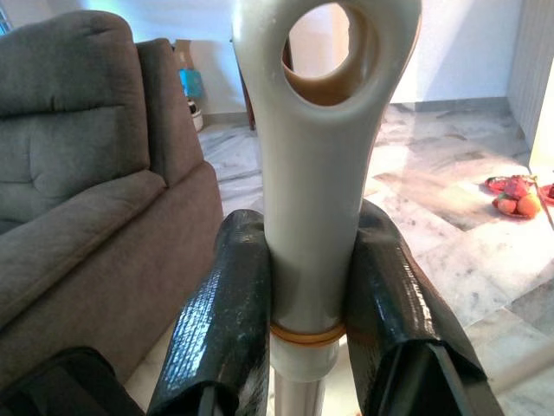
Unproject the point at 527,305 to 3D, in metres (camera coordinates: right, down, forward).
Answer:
(0.685, 0.276, 0.968)

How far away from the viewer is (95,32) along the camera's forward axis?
2.625ft

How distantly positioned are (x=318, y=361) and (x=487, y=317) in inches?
41.62

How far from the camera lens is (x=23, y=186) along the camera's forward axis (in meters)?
0.963

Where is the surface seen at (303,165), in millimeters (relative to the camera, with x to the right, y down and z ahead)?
(4, -7, 63)

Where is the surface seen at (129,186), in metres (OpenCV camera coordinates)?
(-0.361, -0.045, 0.847)

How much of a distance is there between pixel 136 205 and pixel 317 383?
80.8cm

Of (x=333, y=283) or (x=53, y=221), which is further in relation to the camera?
(x=53, y=221)

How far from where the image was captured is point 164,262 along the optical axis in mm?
925

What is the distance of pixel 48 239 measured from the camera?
0.748 m

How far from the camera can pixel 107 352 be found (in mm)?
792

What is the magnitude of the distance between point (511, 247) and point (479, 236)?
0.345 feet

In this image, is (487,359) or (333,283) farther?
(487,359)

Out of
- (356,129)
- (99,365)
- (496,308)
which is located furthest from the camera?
(496,308)

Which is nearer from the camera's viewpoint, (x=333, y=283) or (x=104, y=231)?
(x=333, y=283)

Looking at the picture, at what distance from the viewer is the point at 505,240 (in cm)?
120.4

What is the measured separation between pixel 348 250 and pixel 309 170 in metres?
0.024

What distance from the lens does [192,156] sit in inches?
40.56

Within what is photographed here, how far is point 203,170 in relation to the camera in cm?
107.1

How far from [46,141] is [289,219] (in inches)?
40.14

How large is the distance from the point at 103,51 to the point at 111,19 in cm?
8.7

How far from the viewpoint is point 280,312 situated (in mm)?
86

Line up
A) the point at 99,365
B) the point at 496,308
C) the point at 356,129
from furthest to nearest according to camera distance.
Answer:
the point at 496,308 → the point at 99,365 → the point at 356,129
